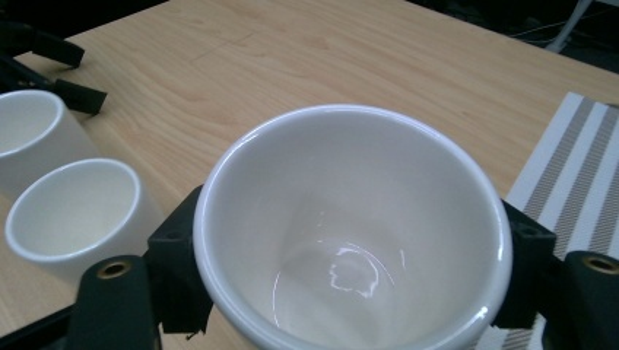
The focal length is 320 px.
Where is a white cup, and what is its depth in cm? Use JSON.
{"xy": [351, 225], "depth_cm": 11.0}
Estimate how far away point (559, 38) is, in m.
1.571
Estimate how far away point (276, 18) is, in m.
0.428
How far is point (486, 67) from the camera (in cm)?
36.4
